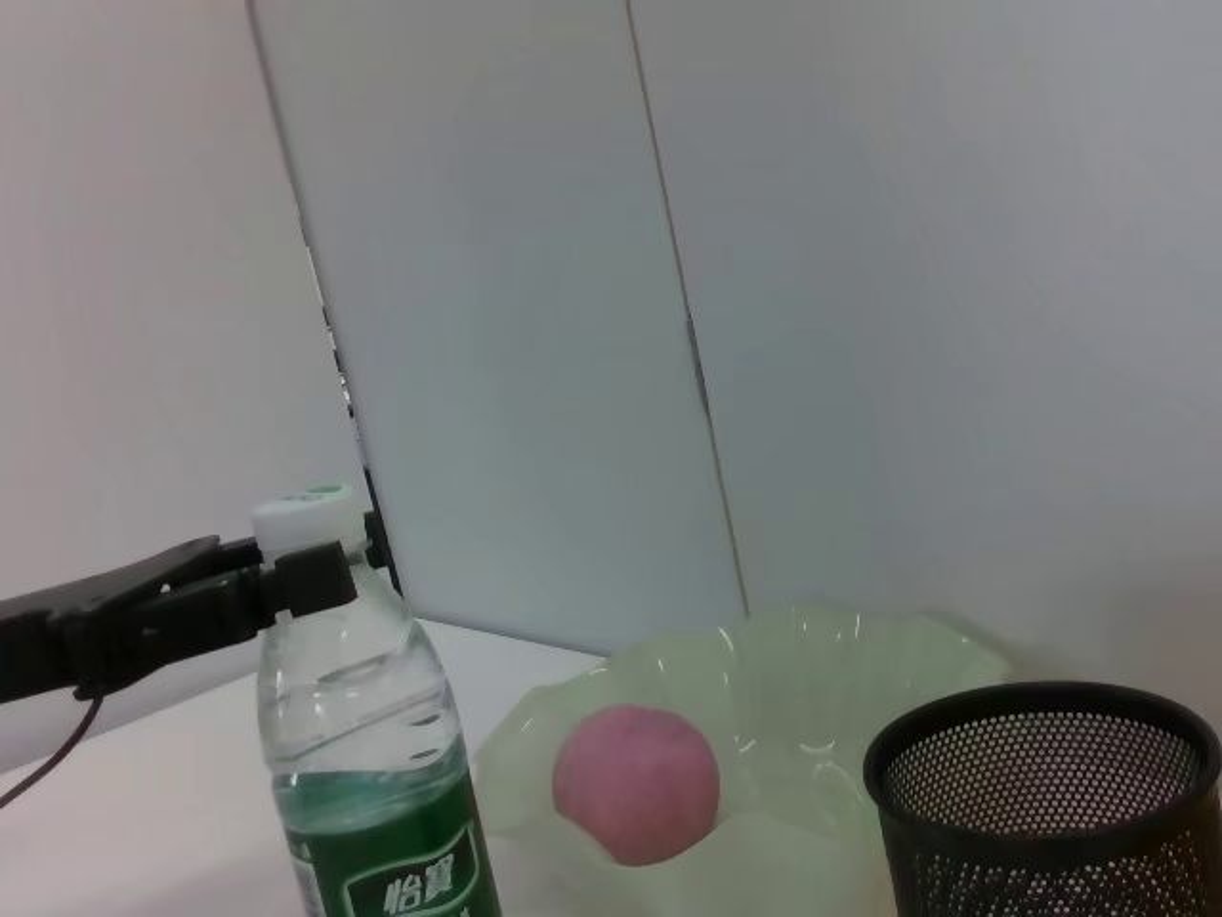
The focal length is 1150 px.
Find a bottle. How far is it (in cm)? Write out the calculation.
Pixel: (358, 717)
Opposite edges: (263, 733), (451, 692)
Apparent size = sqrt((451 - 263)**2 + (733 - 692)**2) = 192 px
Actual size ~ 5.8 cm
Depth = focal length * actual size / apparent size = 1150 * 5.8 / 192 = 34.7 cm
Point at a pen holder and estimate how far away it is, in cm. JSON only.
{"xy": [1058, 797], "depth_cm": 31.6}
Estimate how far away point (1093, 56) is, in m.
0.401
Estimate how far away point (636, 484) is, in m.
0.662
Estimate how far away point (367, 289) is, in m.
0.834
